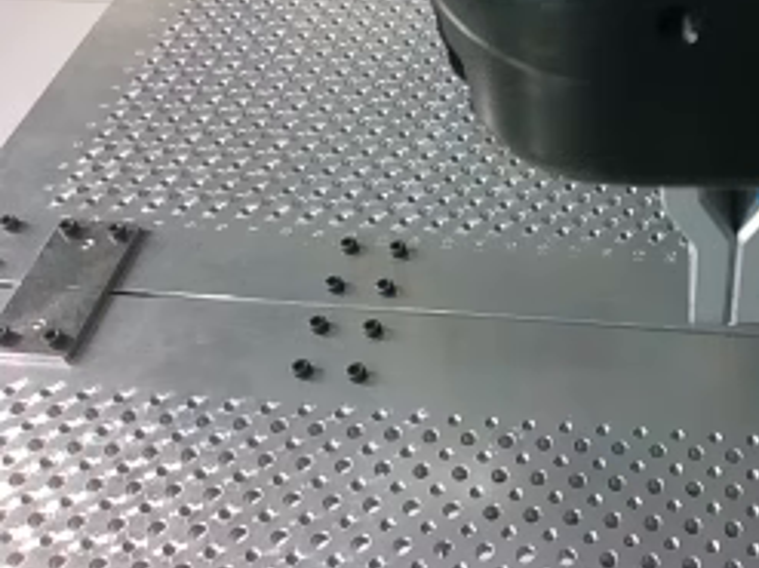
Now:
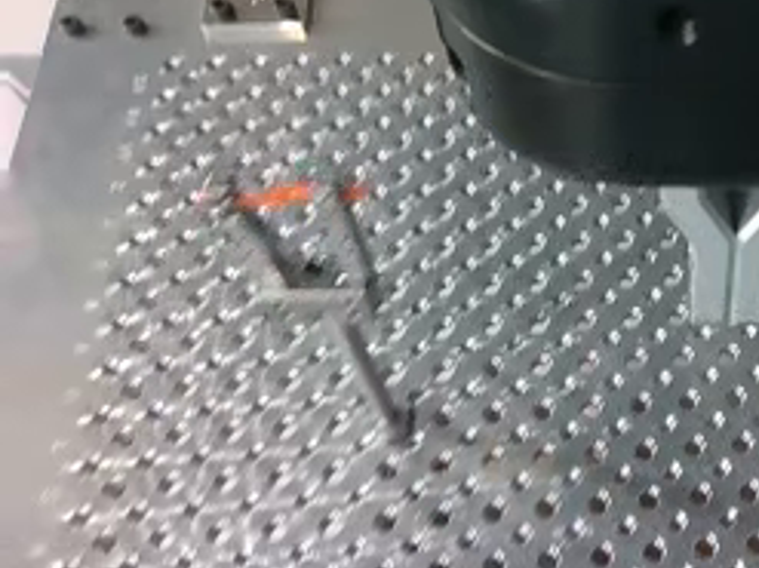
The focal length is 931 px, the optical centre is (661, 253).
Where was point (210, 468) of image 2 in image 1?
out of view
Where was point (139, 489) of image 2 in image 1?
out of view
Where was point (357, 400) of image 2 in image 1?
out of view
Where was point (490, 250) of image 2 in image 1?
out of view
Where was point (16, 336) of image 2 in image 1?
out of view
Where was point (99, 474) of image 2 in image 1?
out of view
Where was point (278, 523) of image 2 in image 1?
out of view
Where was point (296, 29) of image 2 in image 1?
[59, 356]
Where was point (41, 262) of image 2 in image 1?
out of view
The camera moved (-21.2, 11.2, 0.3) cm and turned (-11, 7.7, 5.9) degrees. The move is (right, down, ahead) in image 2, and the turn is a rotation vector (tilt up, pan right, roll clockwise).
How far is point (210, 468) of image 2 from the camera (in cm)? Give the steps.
In image 1: out of view, so can't triangulate
Depth by eye ≈ 35.8 cm
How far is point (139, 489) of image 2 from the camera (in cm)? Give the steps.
In image 1: out of view, so can't triangulate
Depth by eye ≈ 35.2 cm
